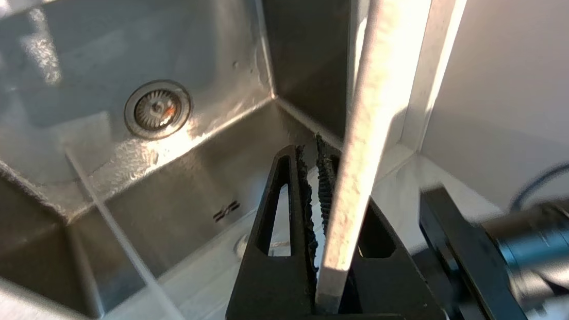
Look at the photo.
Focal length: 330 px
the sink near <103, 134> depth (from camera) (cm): 52.5
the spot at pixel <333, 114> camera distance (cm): 68.1
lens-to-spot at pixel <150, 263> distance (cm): 53.8
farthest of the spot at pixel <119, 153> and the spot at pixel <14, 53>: spot at pixel <119, 153>
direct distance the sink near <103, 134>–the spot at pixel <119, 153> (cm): 5.3
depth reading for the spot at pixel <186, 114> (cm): 61.9
